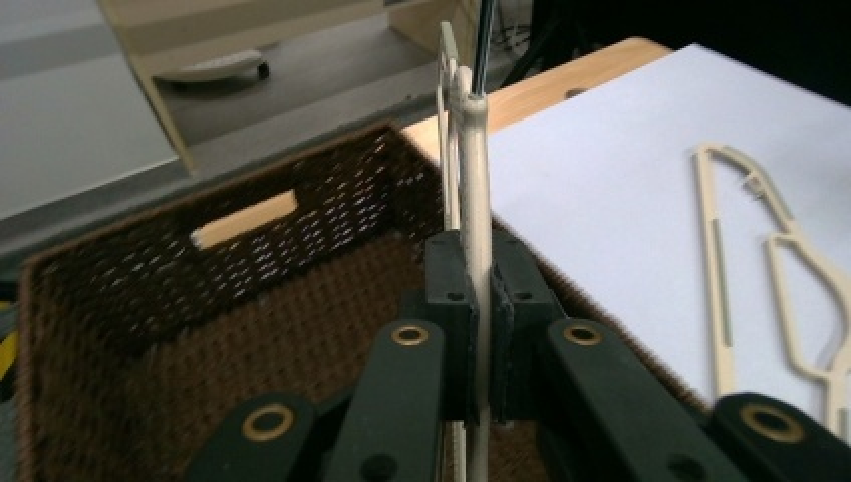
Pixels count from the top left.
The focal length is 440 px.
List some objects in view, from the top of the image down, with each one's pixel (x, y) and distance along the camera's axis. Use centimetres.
white paper sheet: [603, 181], 48.7 cm
brown wicker basket: [137, 342], 33.1 cm

